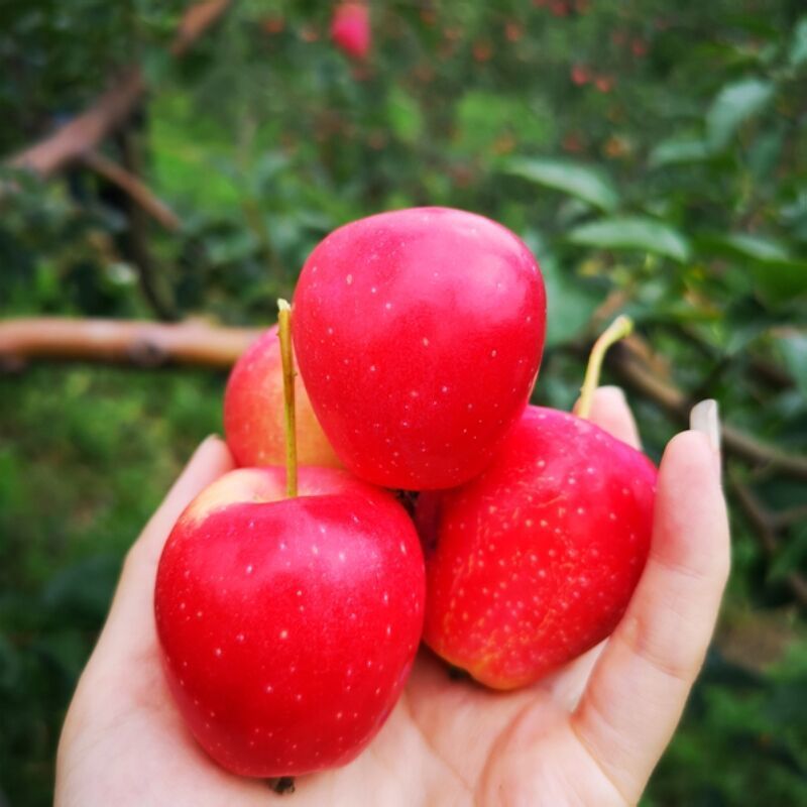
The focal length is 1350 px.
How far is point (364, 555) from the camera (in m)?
0.211
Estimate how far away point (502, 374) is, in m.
0.216
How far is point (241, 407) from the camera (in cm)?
25.2
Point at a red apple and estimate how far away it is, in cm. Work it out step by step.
Location: (287, 616)
Edge pixels: (263, 774), (312, 468)
Apparent size = sqrt((312 - 263)^2 + (774 - 468)^2) = 310 px
Actual size ≈ 4.8 cm
Depth = focal length * actual size / apparent size = 1350 * 4.8 / 310 = 20.9 cm
